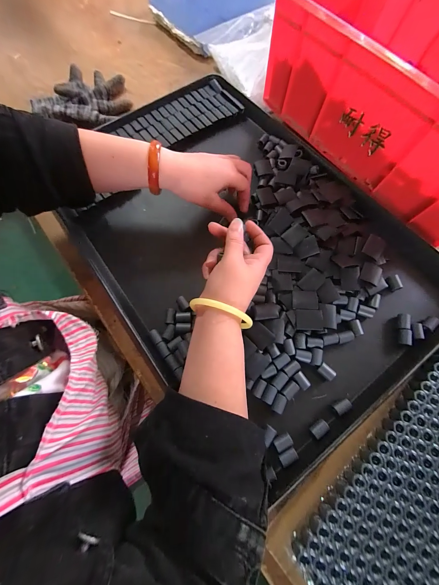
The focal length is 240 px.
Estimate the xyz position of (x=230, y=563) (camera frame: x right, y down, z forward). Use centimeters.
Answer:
(0.8, 19.1, 16.8)

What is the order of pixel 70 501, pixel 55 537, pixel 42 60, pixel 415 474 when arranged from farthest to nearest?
1. pixel 42 60
2. pixel 415 474
3. pixel 70 501
4. pixel 55 537

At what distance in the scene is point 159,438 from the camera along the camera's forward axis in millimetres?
204

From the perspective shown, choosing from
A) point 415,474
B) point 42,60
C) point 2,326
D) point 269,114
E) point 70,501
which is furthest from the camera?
point 42,60

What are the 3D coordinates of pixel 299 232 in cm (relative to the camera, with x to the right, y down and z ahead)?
(11.3, -8.4, 33.5)

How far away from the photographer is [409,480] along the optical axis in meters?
0.240

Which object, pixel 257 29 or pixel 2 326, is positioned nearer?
pixel 2 326

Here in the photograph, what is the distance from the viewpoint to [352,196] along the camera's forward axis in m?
0.363

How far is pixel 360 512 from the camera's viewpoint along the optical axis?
23.2 cm

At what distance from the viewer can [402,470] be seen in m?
0.243

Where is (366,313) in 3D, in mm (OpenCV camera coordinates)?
(193, 27, 313)

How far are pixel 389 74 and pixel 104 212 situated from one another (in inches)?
16.36

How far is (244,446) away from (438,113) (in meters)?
0.393

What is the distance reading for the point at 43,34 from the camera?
0.588 metres

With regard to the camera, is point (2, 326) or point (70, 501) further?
point (2, 326)

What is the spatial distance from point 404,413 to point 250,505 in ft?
0.641

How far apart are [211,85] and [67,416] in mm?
591

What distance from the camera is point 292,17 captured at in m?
0.308

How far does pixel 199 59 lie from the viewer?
53.8 centimetres

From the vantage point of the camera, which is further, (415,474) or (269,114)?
(269,114)

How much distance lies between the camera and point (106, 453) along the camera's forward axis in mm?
246

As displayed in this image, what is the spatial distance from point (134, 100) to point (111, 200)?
264 mm
